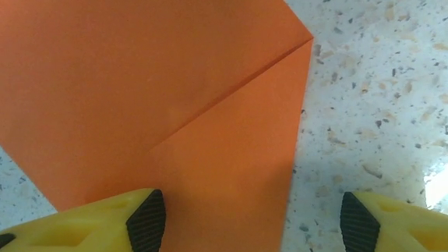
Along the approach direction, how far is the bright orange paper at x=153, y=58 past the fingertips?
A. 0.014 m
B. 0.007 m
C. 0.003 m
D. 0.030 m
D

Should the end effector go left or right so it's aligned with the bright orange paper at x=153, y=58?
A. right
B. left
B

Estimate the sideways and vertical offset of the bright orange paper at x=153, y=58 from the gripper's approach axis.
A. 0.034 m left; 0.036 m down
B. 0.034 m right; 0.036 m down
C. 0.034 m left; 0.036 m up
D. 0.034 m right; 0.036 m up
C

